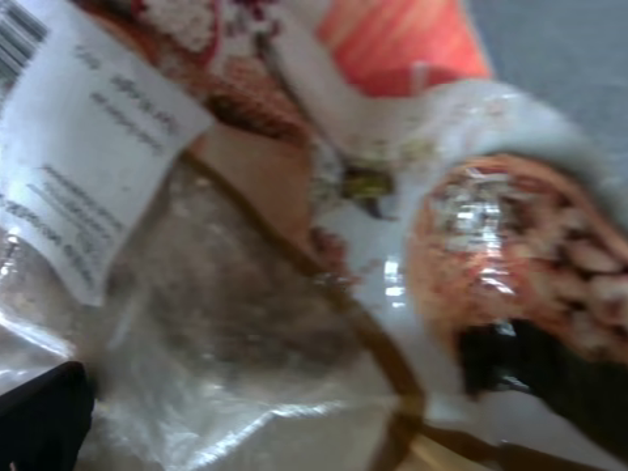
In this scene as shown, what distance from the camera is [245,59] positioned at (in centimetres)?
8.3

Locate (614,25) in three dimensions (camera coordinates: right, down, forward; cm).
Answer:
(5.6, -3.9, 8.1)

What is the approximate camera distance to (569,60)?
0.271 ft

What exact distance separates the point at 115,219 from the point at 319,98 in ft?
0.163

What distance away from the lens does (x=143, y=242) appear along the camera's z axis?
9.0cm

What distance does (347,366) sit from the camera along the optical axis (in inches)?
3.53

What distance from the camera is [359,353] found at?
89 mm

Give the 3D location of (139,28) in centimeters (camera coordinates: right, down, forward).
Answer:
(-3.5, -4.2, 8.4)

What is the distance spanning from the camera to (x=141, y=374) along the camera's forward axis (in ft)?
0.304

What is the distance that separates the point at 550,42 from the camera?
8.2 centimetres

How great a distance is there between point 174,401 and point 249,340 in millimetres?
22

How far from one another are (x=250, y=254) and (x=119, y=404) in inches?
1.80

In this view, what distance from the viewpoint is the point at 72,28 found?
8.5 centimetres

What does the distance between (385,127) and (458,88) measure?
0.016 meters

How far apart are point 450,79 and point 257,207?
1.80 inches

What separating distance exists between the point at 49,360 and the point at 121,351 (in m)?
0.018

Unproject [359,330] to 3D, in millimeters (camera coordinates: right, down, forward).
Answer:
(9, 20, 89)

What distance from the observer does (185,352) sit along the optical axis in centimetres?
9.2
